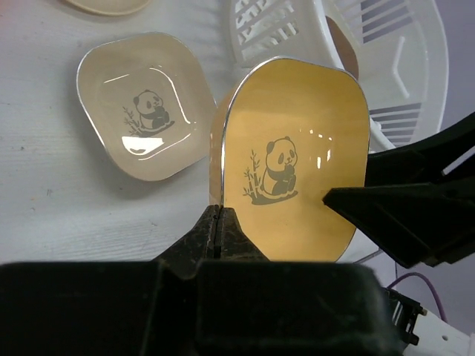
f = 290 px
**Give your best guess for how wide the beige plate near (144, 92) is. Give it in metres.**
0.143 m.

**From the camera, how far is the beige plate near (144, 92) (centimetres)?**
33.0 cm.

